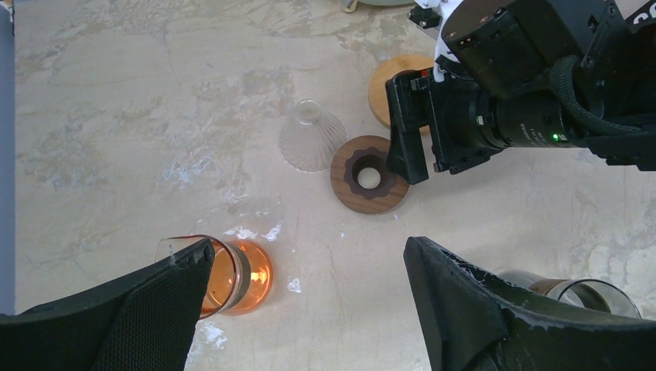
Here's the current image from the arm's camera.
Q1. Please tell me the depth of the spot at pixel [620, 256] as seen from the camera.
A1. I'd estimate 40.6 cm.

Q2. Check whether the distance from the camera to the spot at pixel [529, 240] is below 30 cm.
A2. No

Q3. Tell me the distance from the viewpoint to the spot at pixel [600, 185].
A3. About 42.9 cm.

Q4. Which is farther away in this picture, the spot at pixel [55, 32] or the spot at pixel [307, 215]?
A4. It would be the spot at pixel [55, 32].

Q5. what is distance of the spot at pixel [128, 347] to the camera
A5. It's roughly 8.6 cm from the lens.

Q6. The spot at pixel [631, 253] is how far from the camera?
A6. Somewhere near 40.7 cm.

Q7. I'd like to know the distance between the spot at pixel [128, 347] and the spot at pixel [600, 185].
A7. 53.2 cm or so.

